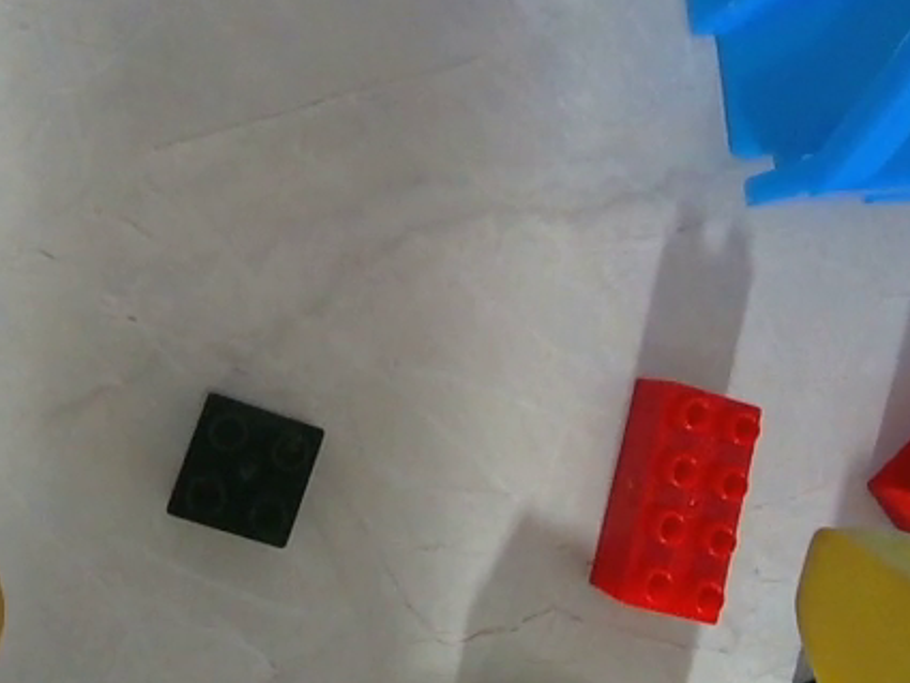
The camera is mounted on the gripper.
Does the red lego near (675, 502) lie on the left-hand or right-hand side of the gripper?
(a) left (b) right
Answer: (b)
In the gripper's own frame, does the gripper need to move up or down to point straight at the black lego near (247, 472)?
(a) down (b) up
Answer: (a)
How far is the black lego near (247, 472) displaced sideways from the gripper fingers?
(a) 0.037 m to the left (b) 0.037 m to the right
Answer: (a)
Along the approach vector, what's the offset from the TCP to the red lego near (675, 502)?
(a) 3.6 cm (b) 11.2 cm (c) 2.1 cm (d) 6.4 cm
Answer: (b)
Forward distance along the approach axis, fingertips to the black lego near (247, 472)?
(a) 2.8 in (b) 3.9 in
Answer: (b)
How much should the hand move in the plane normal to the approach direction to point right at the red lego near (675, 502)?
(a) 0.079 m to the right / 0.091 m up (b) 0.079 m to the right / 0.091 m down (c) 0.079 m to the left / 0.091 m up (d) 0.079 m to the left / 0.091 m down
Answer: (b)
